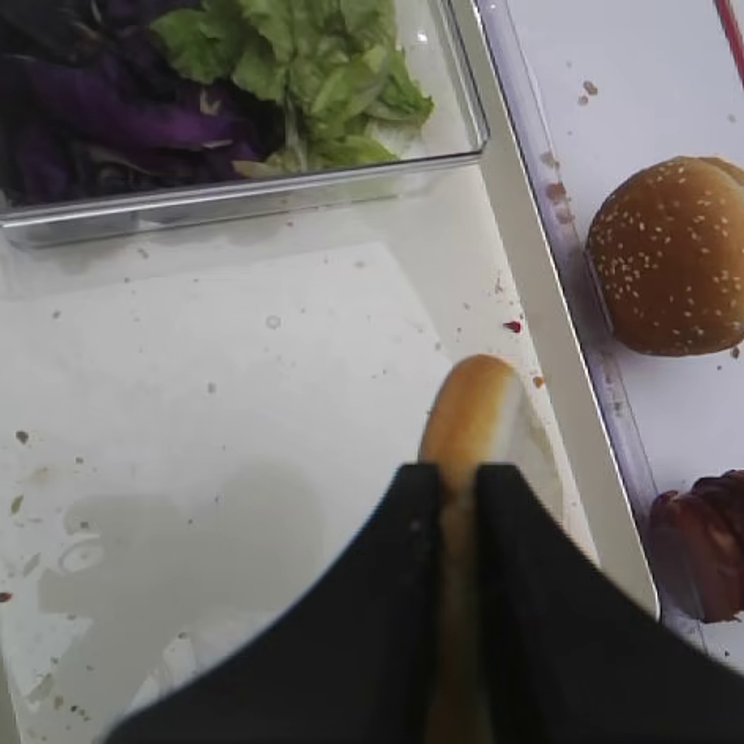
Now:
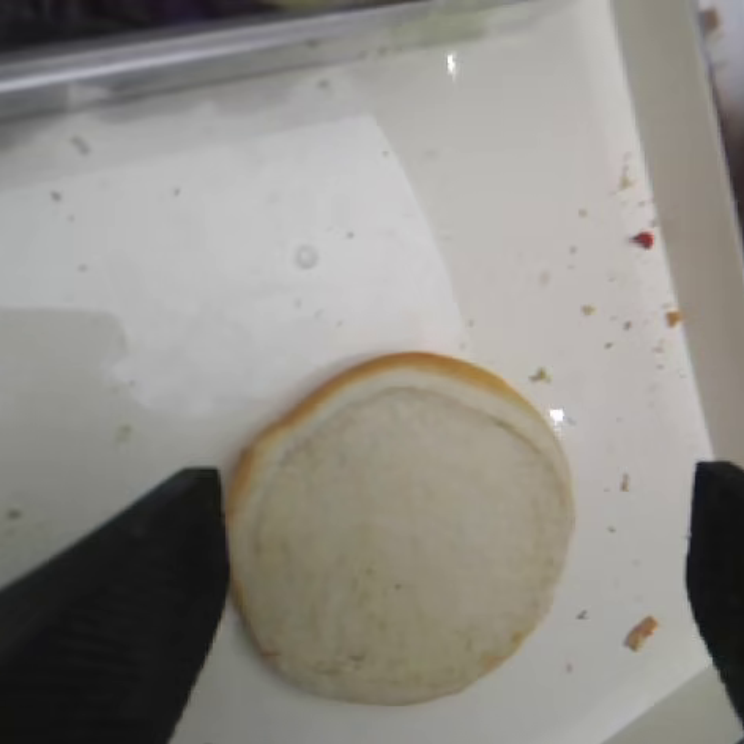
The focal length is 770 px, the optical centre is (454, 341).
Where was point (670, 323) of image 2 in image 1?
[537, 385]
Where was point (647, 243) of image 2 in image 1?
[516, 329]
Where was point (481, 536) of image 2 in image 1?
hidden
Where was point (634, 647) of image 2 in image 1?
hidden
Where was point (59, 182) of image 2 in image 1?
[127, 274]
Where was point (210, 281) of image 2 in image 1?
[210, 335]
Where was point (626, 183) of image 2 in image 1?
[499, 289]
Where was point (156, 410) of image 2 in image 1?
[170, 411]
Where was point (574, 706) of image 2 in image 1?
hidden
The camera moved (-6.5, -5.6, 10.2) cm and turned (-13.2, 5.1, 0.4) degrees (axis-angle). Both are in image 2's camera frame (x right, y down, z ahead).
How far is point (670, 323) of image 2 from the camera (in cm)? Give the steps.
Match in image 1: (537, 385)
Lens distortion: small
With the camera's turn undone = (537, 385) rotated by (13.2, -5.1, -0.4) degrees = (468, 206)
Parallax in x = 468 - 670 = -202 px
Pixels from centre = 468 - 454 = 14 px
Depth = (focal length * move right - pixels from centre * move ahead) / parallax = (770 * (-6.5) - 14 * 10.2) / (-202) = (-5005 - 142.8) / (-202) = -5147.8 / (-202) = 25.5 cm
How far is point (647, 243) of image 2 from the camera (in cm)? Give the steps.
Match in image 1: (516, 329)
Lens distortion: small
With the camera's turn undone = (516, 329) rotated by (13.2, -5.1, -0.4) degrees = (447, 148)
Parallax in x = 447 - 647 = -200 px
Pixels from centre = 447 - 454 = -7 px
Depth = (focal length * move right - pixels from centre * move ahead) / parallax = (770 * (-6.5) - (-7) * 10.2) / (-200) = (-5005 - (-71.4)) / (-200) = -4933.6 / (-200) = 24.7 cm
